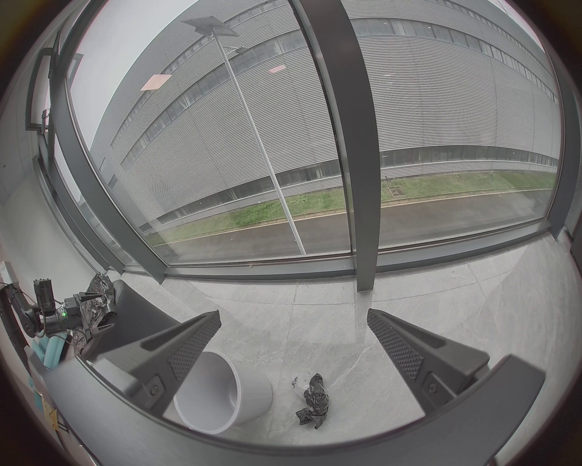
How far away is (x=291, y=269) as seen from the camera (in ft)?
2.381

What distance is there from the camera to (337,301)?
0.583 metres

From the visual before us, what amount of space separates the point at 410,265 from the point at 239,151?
0.775m

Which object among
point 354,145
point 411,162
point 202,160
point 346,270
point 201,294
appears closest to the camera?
point 354,145

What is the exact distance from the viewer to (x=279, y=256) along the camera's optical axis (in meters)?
0.778

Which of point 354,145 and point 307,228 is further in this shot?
point 307,228

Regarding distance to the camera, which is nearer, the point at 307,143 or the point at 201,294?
the point at 307,143

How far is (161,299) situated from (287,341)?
1.024m

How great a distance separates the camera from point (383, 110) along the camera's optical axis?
319mm

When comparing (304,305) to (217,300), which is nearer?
(304,305)

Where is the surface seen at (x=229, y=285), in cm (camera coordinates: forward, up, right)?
(83.3, -28.7, -34.7)

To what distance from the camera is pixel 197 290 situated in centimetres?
87.7

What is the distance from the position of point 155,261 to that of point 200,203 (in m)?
0.880

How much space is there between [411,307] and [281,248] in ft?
1.944

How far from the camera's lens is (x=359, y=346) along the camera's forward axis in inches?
16.94

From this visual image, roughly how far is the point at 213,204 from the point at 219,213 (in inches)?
1.82

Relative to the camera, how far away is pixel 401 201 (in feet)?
1.598

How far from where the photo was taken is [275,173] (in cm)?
50.7

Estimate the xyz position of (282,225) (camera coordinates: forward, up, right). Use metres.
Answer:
(0.650, 0.037, -0.036)

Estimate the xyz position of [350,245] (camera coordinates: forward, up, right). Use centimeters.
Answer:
(65.5, -5.0, 25.6)

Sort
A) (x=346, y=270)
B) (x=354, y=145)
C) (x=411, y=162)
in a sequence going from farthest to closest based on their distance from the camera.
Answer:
(x=346, y=270)
(x=411, y=162)
(x=354, y=145)

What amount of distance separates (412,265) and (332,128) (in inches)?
23.48

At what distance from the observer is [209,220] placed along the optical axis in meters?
0.706
